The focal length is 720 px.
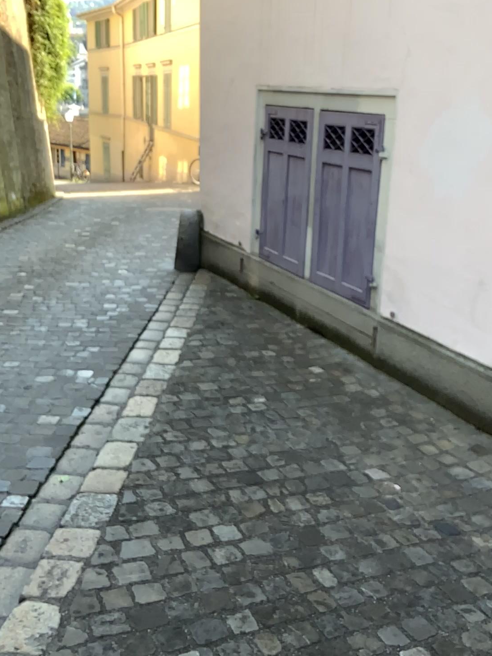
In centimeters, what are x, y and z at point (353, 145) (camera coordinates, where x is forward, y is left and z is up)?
(431, -65, 110)

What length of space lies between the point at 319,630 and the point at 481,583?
2.09 ft

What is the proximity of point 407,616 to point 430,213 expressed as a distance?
2.18 m

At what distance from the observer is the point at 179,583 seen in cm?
222

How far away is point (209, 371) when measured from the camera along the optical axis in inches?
156

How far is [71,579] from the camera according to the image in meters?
2.18

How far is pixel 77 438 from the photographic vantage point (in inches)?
124

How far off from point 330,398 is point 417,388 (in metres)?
0.50

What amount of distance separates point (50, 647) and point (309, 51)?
3.84m

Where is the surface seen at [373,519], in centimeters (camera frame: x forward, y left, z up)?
(270, -47, -71)

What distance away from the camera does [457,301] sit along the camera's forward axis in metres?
3.65

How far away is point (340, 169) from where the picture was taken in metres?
4.48

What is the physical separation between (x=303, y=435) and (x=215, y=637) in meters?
1.39

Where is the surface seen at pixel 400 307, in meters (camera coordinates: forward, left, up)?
(4.08, -0.88, 0.12)

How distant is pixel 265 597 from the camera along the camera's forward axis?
7.25 ft

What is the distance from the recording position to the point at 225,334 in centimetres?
464

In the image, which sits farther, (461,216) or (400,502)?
(461,216)

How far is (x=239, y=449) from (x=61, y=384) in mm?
1130

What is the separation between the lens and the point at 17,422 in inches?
130
